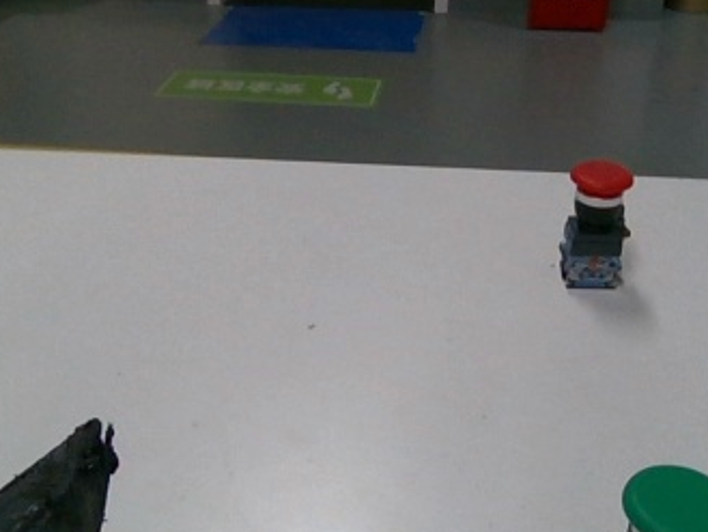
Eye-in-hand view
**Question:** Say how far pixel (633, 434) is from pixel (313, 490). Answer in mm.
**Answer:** 162 mm

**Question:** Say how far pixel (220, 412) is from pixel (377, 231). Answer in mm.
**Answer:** 208 mm

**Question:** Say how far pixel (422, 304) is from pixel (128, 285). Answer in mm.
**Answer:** 189 mm

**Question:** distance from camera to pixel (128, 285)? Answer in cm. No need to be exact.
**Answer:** 55 cm

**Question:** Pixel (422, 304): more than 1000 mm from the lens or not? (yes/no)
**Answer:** no

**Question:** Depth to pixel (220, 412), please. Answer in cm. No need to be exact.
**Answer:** 45 cm

